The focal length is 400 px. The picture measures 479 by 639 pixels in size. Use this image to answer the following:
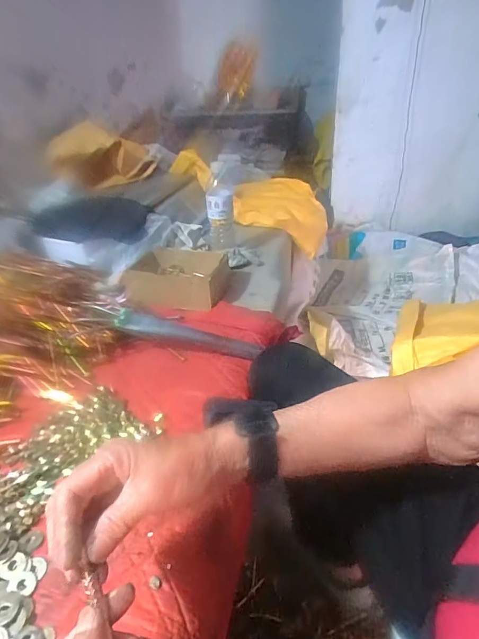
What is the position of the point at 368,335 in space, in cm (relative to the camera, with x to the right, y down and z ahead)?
(45.1, 5.5, 140.5)

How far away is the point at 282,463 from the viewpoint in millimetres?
339

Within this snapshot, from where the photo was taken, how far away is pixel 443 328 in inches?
46.87

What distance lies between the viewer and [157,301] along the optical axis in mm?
778

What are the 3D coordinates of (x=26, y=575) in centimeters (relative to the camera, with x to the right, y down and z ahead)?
(-19.0, 22.9, 35.9)

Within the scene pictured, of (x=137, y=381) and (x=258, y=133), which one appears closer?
(x=137, y=381)

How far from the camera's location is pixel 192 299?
2.502 feet

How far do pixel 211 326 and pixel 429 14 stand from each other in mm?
1480

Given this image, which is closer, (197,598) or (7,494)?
(197,598)

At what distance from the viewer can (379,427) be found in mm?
347

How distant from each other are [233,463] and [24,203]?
4.469ft

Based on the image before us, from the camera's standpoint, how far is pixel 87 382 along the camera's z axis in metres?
0.592

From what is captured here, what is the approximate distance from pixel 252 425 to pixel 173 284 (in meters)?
0.467

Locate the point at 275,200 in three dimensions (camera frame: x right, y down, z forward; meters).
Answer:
(0.121, -0.396, 1.338)

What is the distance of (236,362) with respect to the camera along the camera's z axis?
62.2 centimetres

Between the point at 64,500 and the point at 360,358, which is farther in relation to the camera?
the point at 360,358

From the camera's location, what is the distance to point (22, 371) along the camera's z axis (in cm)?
59.9

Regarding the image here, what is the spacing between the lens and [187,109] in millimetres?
2490

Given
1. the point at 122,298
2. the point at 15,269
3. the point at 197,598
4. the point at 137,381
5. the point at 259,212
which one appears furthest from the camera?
the point at 259,212

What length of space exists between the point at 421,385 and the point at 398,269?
4.626 feet

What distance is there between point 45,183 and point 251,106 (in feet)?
4.470

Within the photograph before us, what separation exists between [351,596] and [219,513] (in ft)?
1.395

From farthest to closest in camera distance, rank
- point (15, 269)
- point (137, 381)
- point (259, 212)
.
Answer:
point (259, 212)
point (15, 269)
point (137, 381)
